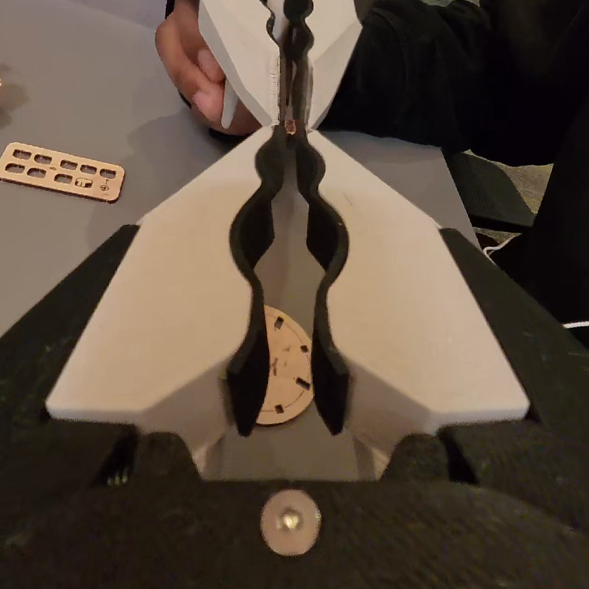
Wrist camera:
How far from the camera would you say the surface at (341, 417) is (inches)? 3.3 inches.
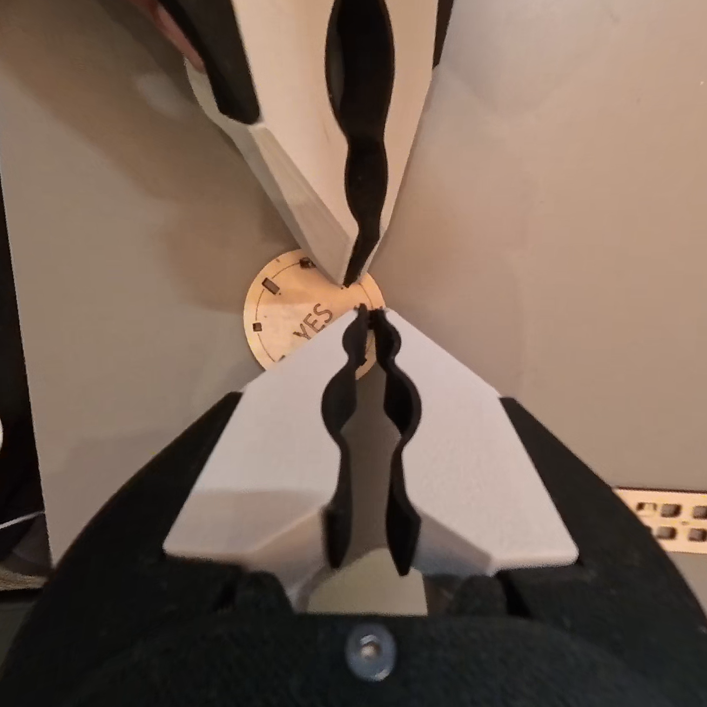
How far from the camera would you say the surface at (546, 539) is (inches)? 2.6 inches.
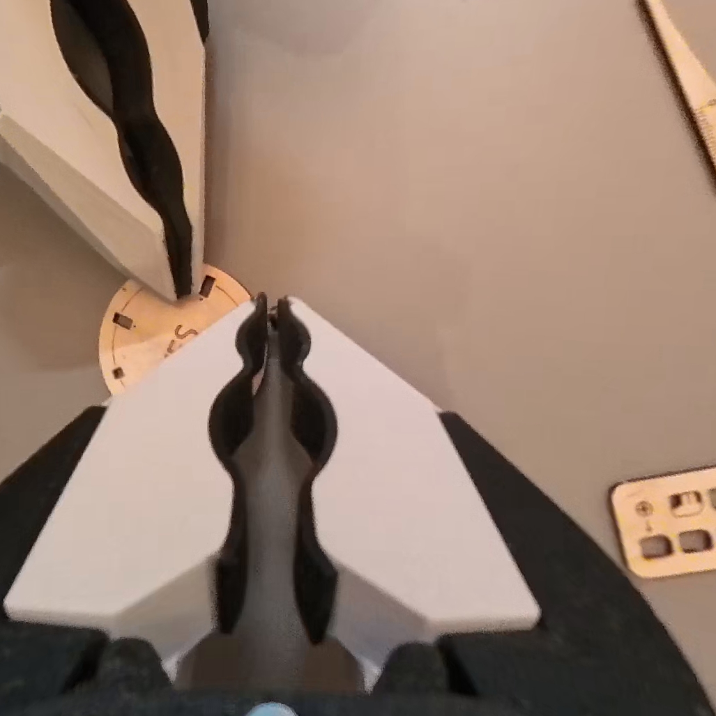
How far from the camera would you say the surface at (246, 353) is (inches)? 4.5 inches.
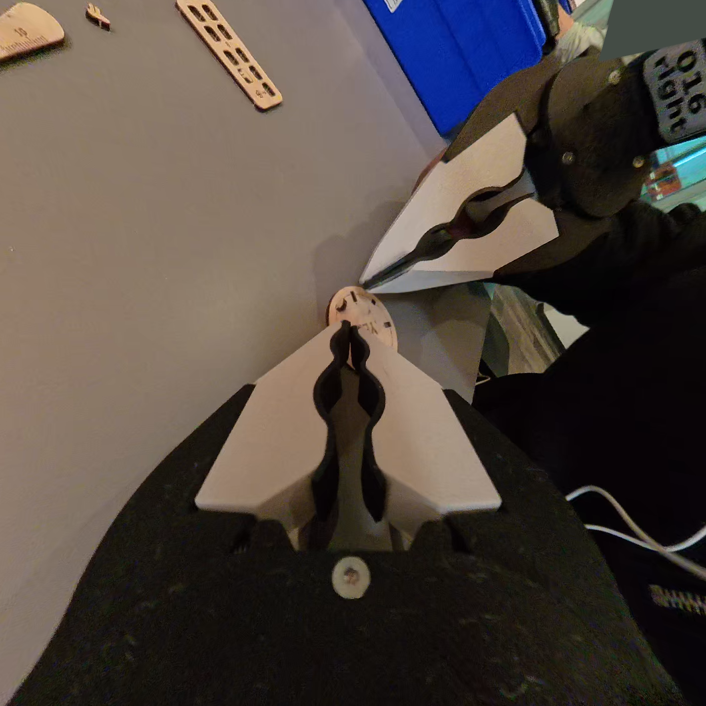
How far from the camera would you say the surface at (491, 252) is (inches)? 6.2 inches.
